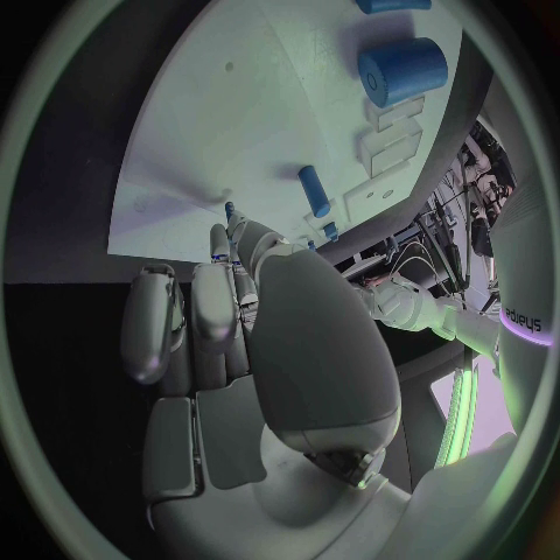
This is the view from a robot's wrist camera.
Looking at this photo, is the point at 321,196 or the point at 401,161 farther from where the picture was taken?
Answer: the point at 401,161
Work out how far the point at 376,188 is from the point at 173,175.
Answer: roughly 0.256 meters
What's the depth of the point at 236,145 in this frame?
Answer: roughly 0.092 meters
